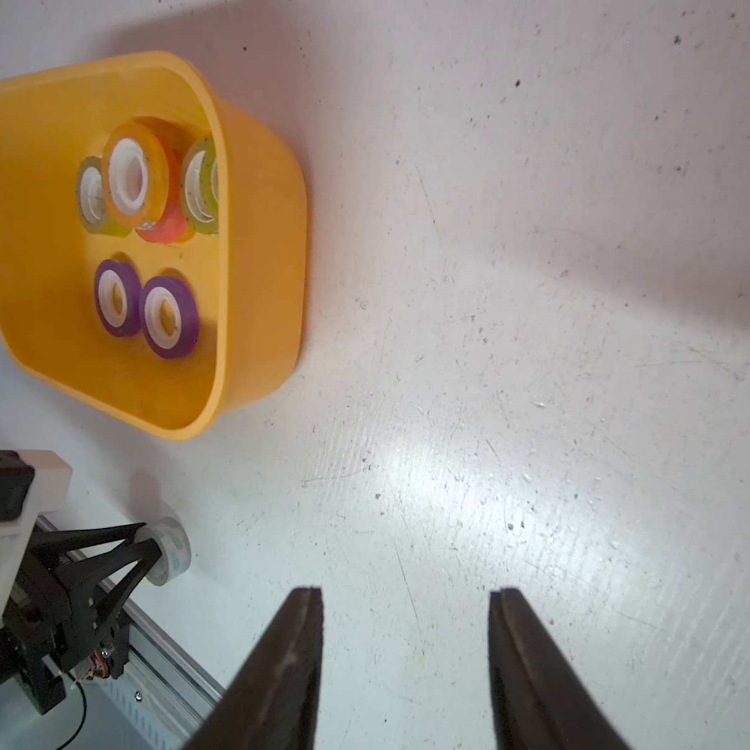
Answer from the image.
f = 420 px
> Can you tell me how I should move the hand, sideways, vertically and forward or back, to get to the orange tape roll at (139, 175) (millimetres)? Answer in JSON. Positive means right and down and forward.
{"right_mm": -172, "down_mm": -74, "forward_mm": 216}
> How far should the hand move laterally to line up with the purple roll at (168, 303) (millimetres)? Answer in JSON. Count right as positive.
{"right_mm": -177}
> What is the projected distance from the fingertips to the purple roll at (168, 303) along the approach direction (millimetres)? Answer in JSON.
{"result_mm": 222}
